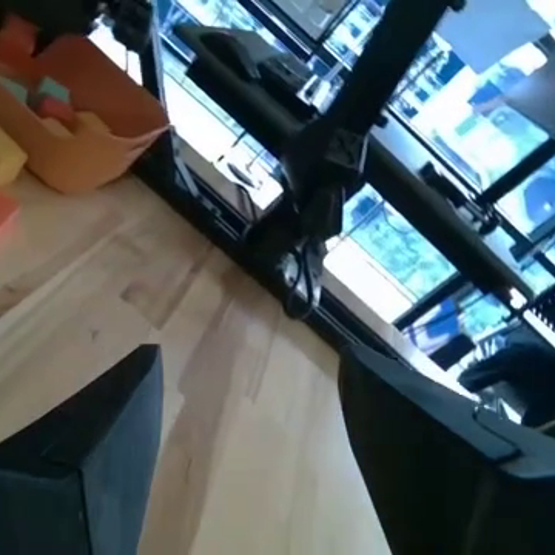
- lateral and vertical fingertip move to the orange bin at pixel (82,161): Left 11.7 centimetres / up 0.1 centimetres.
- fingers to the orange bin at pixel (82,161) forward along the approach axis: 32.6 centimetres.
